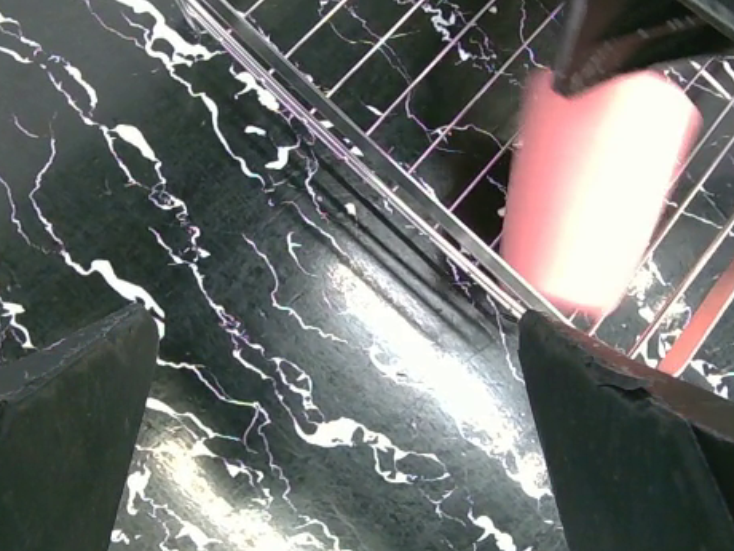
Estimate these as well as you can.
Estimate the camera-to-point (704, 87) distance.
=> I'd estimate 404mm.
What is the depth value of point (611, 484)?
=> 104mm from the camera.
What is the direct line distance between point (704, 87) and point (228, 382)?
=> About 351mm, straight-line.
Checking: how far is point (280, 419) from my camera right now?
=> Around 331mm.
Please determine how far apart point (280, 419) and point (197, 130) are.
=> Roughly 162mm in a straight line.
